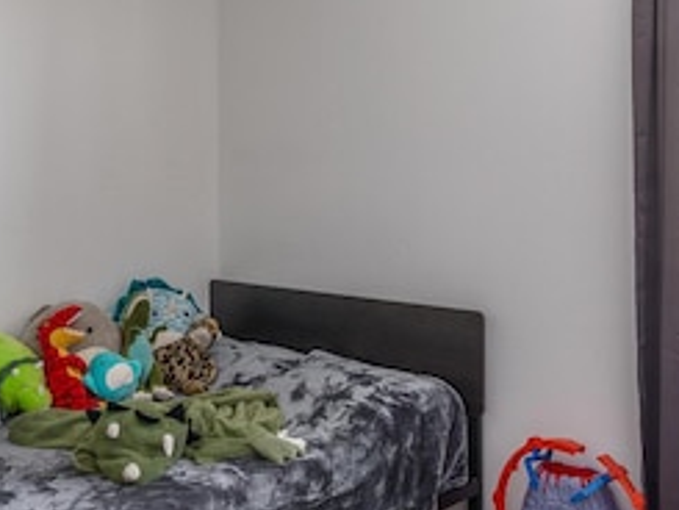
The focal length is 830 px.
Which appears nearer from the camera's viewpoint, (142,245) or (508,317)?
(508,317)

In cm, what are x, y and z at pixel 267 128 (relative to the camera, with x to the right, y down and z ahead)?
(-33, -57, 362)

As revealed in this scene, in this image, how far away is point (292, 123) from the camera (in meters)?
3.52

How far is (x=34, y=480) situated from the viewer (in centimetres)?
215

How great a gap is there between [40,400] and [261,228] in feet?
4.33

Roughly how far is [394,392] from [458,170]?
0.83 metres

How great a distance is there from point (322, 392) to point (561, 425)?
80 cm

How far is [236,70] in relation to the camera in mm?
3739

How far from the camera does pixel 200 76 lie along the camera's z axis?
12.3 feet

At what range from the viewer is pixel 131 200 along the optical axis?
349 centimetres

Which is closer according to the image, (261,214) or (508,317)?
(508,317)

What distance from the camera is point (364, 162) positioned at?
328 cm

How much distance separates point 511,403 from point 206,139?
1810mm

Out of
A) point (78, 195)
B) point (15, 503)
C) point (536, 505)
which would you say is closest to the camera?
point (15, 503)

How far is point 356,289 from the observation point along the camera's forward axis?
132 inches

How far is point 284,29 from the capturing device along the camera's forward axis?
138 inches

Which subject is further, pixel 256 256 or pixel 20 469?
pixel 256 256

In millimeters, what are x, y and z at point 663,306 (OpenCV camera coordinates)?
(918, 137, 2466)

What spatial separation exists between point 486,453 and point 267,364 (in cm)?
83

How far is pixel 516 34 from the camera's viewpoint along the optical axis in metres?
2.83

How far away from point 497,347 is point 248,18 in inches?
72.3

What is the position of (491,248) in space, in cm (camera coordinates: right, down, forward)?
(52, -3, 294)

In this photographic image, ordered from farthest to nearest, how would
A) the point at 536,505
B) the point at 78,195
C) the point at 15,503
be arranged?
1. the point at 78,195
2. the point at 536,505
3. the point at 15,503
